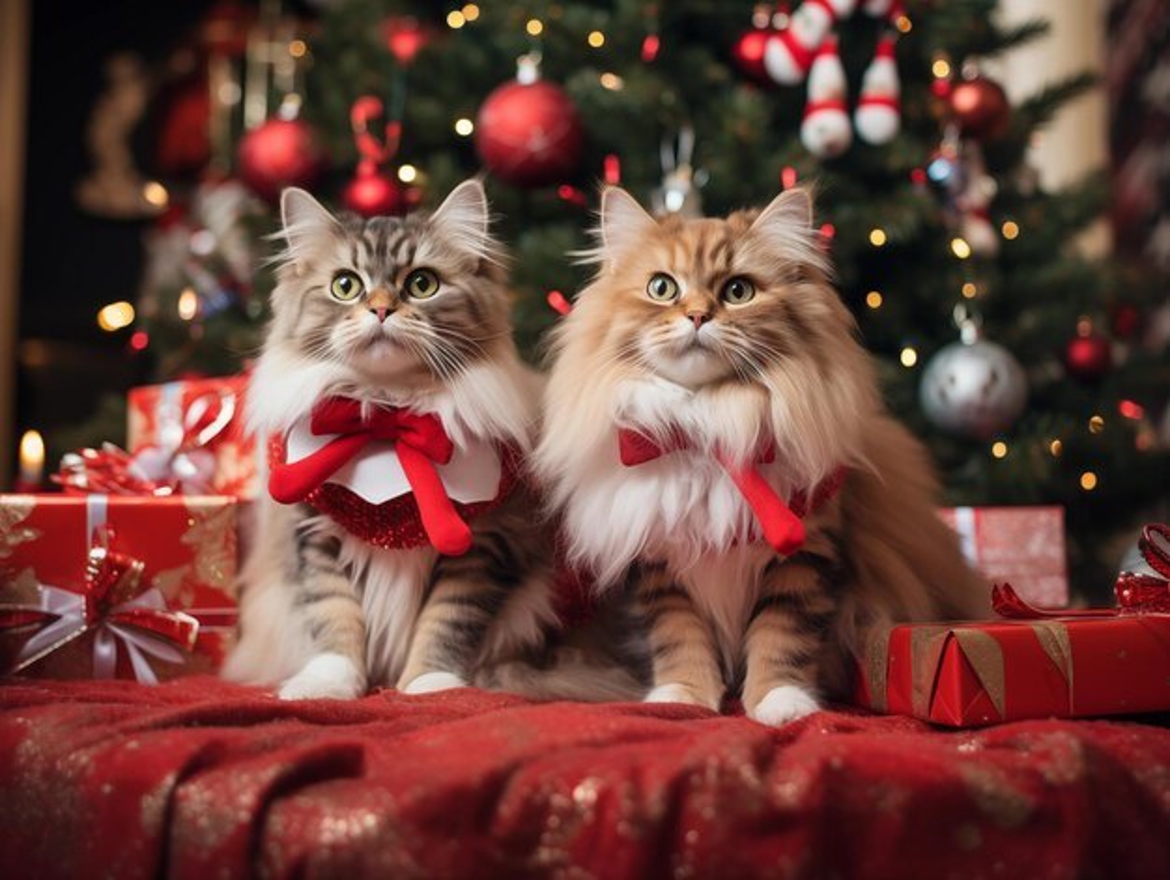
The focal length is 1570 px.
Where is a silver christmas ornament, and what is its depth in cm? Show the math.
Pixel: (972, 387)
Endpoints: (920, 385), (1027, 389)
Apparent span = √((1027 − 920)² + (389 − 385)²) = 107 px
True span ≈ 9.1 cm
Distance from the camera = focal length × true span / apparent span = 1570 × 9.1 / 107 = 133.5 cm
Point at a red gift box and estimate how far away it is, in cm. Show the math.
Pixel: (199, 428)
Endpoints: (131, 389), (256, 466)
Apparent span = √((256 − 131)² + (466 − 389)²) = 147 px
True span ≈ 11.6 cm
Distance from the camera = focal length × true span / apparent span = 1570 × 11.6 / 147 = 123.9 cm
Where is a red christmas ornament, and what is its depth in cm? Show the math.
Pixel: (529, 131)
Endpoints: (522, 60), (546, 182)
Apparent span = √((546 − 522)² + (182 − 60)²) = 124 px
True span ≈ 10.4 cm
Distance from the camera = focal length × true span / apparent span = 1570 × 10.4 / 124 = 131.7 cm
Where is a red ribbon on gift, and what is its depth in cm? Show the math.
Pixel: (107, 473)
Endpoints: (60, 468), (174, 484)
Apparent span = √((174 − 60)² + (484 − 468)²) = 115 px
True span ≈ 9.1 cm
Distance from the camera = focal length × true span / apparent span = 1570 × 9.1 / 115 = 124.2 cm
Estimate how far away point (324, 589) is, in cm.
107.6
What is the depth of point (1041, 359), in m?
1.470
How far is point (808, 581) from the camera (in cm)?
102.5
